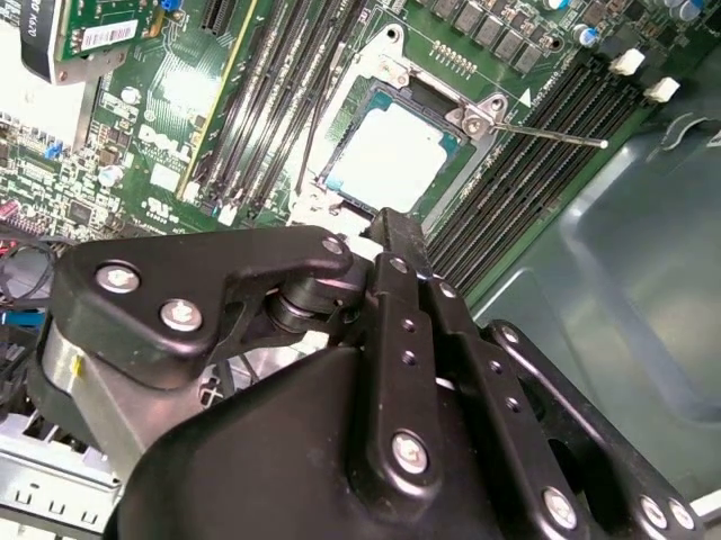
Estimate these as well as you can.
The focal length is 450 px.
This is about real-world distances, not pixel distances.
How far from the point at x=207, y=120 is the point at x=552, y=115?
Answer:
Approx. 15.3 centimetres
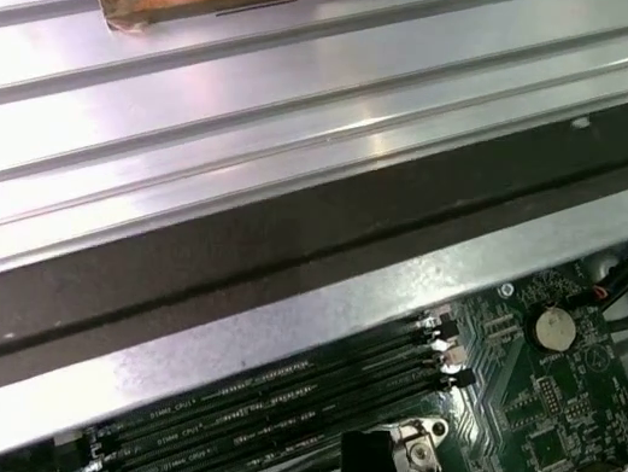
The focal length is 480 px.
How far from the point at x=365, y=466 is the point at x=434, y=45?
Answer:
Approx. 22.9 centimetres
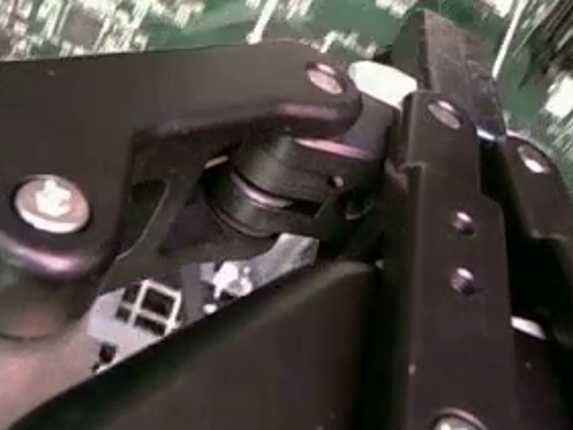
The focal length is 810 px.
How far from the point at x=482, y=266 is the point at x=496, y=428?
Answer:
Approx. 2.5 centimetres
